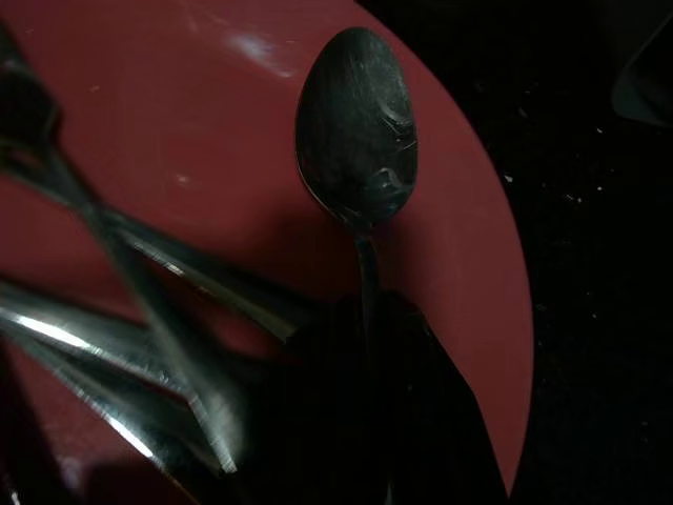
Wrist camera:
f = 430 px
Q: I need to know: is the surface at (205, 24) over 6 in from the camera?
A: no
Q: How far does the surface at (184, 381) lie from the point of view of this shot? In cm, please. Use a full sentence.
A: In camera coordinates, the surface at (184, 381) has a depth of 9.6 cm.
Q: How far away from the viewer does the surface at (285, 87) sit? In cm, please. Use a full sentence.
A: In this image, the depth of the surface at (285, 87) is roughly 12.9 cm.
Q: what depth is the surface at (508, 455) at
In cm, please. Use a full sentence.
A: From where the picture was taken, the surface at (508, 455) is about 10.4 cm away.
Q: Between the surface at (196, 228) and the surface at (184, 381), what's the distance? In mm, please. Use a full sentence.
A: The real-world distance between the surface at (196, 228) and the surface at (184, 381) is approximately 40 mm.
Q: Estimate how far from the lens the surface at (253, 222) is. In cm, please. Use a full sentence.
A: The depth of the surface at (253, 222) is 11.9 cm.
